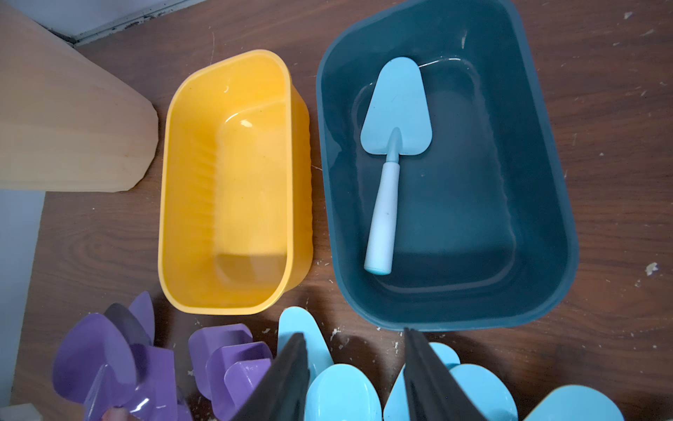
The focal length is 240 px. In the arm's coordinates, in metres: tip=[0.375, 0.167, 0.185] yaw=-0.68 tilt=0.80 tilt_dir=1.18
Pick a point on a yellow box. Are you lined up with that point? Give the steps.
Yellow box: at (235, 224)
Where the gripper would land, going straight down: (375, 319)
Gap right in the image ≈ -0.197 m
Gap up in the image ≈ 0.095 m
Image right, in the arm's axes = (cos(yaw), sin(yaw)) = (cos(-0.68), sin(-0.68)) = (0.778, -0.629)
Image up, in the arm's axes = (-sin(yaw), cos(yaw)) = (0.629, 0.778)
Move = gap right × image right + gap up × image up = -0.197 × (0.778, -0.629) + 0.095 × (0.629, 0.778) = (-0.094, 0.198) m
New position = tip + move = (0.375, 0.167) + (-0.094, 0.198) = (0.281, 0.365) m
Distance to move = √((-0.094)² + 0.198²) = 0.219 m
Lined up (within 0.02 m)? 0.219 ≥ 0.02, so no
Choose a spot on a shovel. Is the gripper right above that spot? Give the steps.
Shovel: at (396, 133)
Where the gripper would land, going straight down: (375, 319)
Gap right in the image ≈ 0.023 m
Gap up in the image ≈ 0.160 m
Image right, in the arm's axes = (cos(yaw), sin(yaw)) = (cos(-0.68), sin(-0.68)) = (0.778, -0.629)
Image up, in the arm's axes = (-sin(yaw), cos(yaw)) = (0.629, 0.778)
Move = gap right × image right + gap up × image up = 0.023 × (0.778, -0.629) + 0.160 × (0.629, 0.778) = (0.119, 0.110) m
New position = tip + move = (0.375, 0.167) + (0.119, 0.110) = (0.494, 0.277) m
Distance to move = √(0.119² + 0.110²) = 0.162 m
Lined up (within 0.02 m)? 0.162 ≥ 0.02, so no
